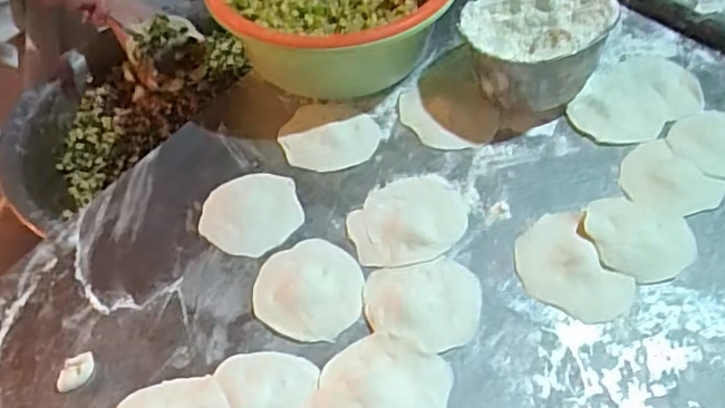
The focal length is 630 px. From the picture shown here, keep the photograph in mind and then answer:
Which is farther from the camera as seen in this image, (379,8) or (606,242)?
(379,8)

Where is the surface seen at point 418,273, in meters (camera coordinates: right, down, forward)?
(0.050, 0.062, 0.552)

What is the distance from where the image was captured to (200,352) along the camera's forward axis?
0.520 meters

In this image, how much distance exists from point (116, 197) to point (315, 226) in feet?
0.687

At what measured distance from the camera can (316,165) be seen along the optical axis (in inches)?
25.31

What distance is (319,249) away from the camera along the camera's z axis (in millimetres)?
577

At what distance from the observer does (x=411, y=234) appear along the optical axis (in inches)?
22.64

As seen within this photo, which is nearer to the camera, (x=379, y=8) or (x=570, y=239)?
(x=570, y=239)

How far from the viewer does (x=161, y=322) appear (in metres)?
0.540

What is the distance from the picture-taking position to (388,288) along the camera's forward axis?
1.785 feet

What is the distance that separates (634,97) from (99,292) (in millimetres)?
573

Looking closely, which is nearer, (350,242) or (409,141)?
(350,242)

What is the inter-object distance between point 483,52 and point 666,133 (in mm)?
206

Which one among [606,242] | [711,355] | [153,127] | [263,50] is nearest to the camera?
[711,355]

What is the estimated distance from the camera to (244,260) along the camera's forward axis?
0.575 meters

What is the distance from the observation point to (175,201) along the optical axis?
24.87 inches

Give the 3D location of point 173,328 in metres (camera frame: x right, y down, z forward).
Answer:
(-0.162, 0.107, 0.537)

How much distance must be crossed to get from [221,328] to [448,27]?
459 millimetres

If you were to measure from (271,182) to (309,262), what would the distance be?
11.0 centimetres

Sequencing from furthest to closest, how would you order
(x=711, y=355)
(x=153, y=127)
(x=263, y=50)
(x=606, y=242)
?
(x=153, y=127)
(x=263, y=50)
(x=606, y=242)
(x=711, y=355)

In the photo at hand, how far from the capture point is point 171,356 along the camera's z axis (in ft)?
1.707

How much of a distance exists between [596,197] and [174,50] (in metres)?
0.588

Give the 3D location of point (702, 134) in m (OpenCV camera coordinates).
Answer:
(0.342, -0.070, 0.630)
